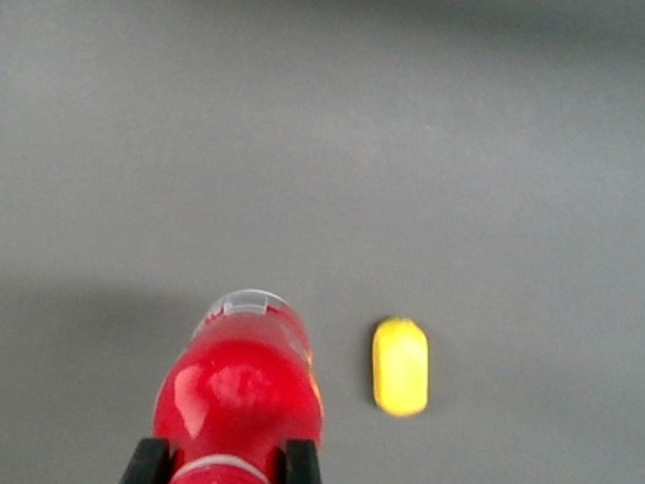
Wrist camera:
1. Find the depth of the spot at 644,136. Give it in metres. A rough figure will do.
0.55 metres
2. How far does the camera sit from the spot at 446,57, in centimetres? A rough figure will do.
54 centimetres
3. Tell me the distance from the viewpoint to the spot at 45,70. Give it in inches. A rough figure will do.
21 inches
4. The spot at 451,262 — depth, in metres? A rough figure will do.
0.56 metres
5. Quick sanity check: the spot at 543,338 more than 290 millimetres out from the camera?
yes
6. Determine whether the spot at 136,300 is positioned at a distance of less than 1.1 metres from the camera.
yes
